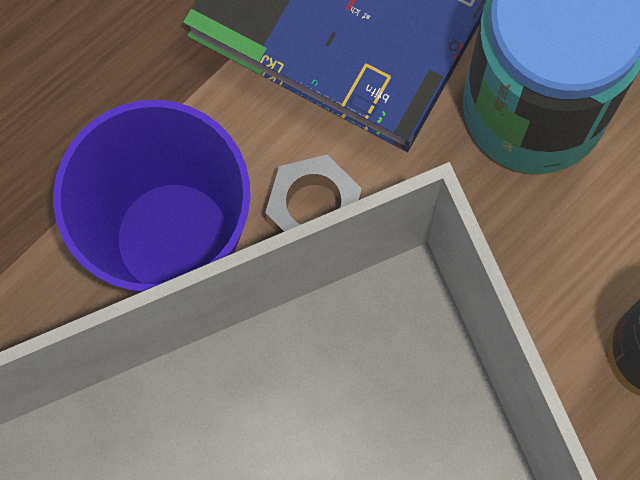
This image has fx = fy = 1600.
The point at (41, 34) sits 29.7 inches from the camera.
The picture puts the cup at (151, 194) at a depth of 28.8 inches.
The picture puts the point at (388, 405) at a depth of 28.0 inches.
The distance from the camera to the point at (279, 104) comes out to 29.3 inches.
From the look of it, the point at (128, 13) is 29.8 inches from the camera.
As the crow flies, the cup at (151, 194) to the point at (237, 477) is 5.3 inches.
Going straight from the point at (41, 34) to the point at (128, 13) covers 1.7 inches.
Seen from the camera, the point at (237, 477) lies at a depth of 27.8 inches.
